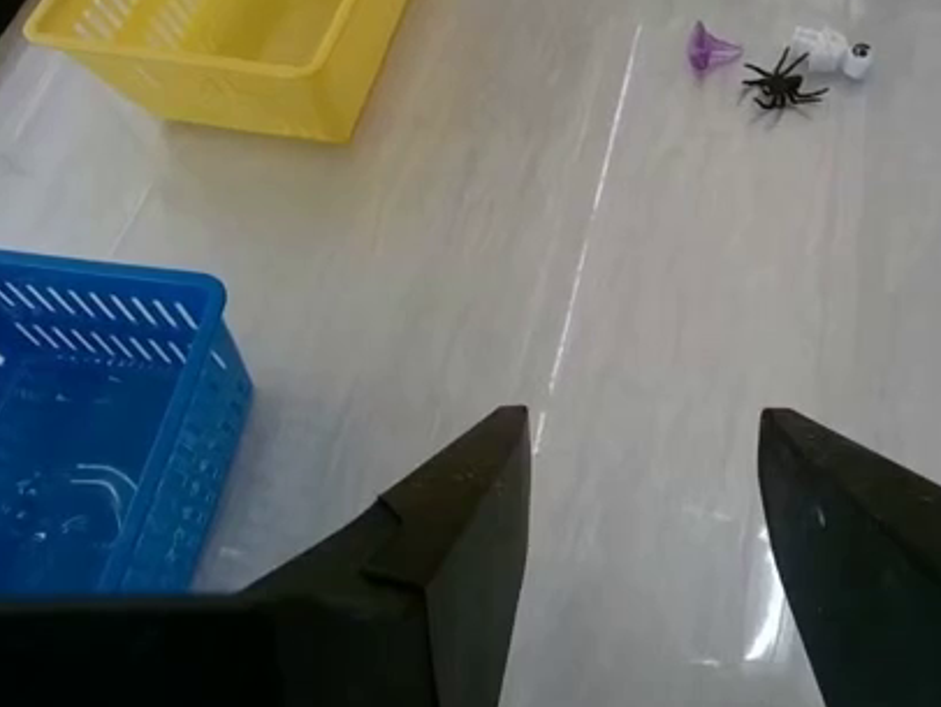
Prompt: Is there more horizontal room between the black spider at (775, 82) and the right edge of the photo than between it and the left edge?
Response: No

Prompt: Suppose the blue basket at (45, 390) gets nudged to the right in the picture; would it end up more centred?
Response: Yes

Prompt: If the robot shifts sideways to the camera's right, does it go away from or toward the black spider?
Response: Toward

